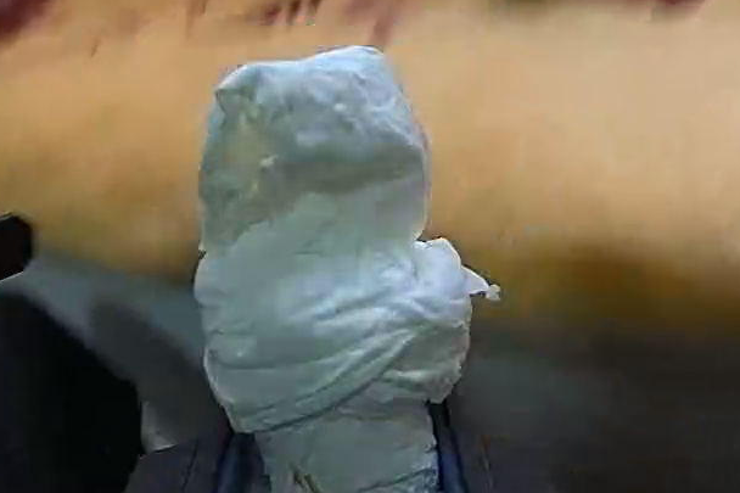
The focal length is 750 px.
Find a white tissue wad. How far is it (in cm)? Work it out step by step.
Pixel: (337, 321)
Endpoints: (212, 386), (463, 357)
Apparent size = sqrt((463 - 212)^2 + (386 - 357)^2) = 253 px
Real size ≈ 3.5 cm
Distance = focal length * real size / apparent size = 750 * 3.5 / 253 = 10.4 cm
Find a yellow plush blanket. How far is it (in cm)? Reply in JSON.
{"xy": [689, 140], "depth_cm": 30.0}
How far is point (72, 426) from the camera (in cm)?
40.8
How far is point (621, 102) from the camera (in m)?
0.335
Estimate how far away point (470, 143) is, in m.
0.329
